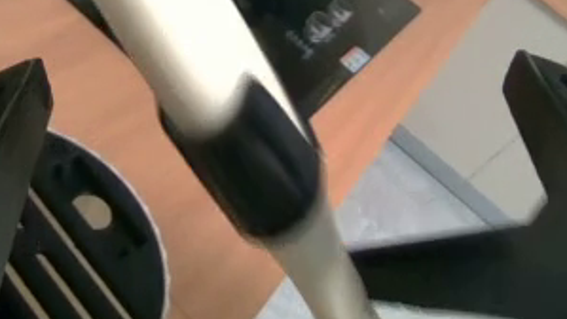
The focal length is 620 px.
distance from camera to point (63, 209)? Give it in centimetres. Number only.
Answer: 26.8
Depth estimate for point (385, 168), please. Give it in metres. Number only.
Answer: 2.159
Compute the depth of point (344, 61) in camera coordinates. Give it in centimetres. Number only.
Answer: 89.1
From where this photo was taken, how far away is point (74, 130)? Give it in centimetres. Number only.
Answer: 55.8
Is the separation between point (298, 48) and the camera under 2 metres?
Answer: yes
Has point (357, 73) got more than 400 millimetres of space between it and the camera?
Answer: yes
